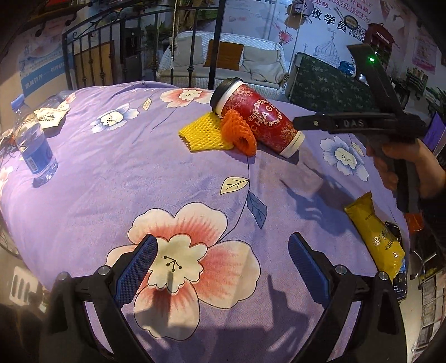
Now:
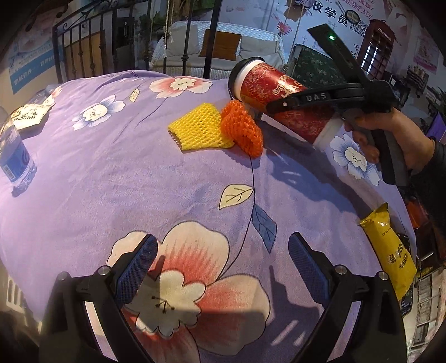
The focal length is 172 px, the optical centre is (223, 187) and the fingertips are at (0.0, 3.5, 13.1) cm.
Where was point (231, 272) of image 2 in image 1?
[228, 238]
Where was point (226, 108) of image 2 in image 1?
[225, 116]
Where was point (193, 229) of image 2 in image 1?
[199, 208]
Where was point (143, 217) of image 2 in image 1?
[159, 199]
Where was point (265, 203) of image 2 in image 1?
[258, 191]
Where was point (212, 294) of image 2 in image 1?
[212, 254]
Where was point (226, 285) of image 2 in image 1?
[223, 248]
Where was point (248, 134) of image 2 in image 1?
[244, 134]
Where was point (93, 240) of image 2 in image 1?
[116, 217]
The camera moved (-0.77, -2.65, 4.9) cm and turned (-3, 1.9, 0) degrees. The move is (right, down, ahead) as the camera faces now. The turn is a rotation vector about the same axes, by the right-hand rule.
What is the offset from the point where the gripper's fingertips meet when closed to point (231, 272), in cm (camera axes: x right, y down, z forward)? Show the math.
In image 1: (228, 238)
Lens distortion: too large to triangulate
Estimated depth ≈ 13.3 cm
Right of the camera ≈ 0.6 cm
Down from the camera ≈ 7.2 cm
Offset = (right, down, depth) - fingertips = (0.6, 7.2, 13.3) - (0.0, 3.5, 13.1) = (0.6, 3.7, 0.2) cm
Would closing now pinch that exact spot? no
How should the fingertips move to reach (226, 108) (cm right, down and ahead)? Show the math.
In image 1: (225, 116)
Lens distortion: small
With the camera's turn undone = (225, 116) rotated by (3, -1.9, 0) degrees = (219, 105)
Disparity in x = 219 - 226 = -7 px, too small to triangulate
Estimated depth ≈ 21.4 cm
Right of the camera ≈ 0.3 cm
Down from the camera ≈ -10.6 cm
Offset = (right, down, depth) - fingertips = (0.3, -10.6, 21.4) - (0.0, 3.5, 13.1) = (0.3, -14.1, 8.3) cm
Would closing now pinch that exact spot? no
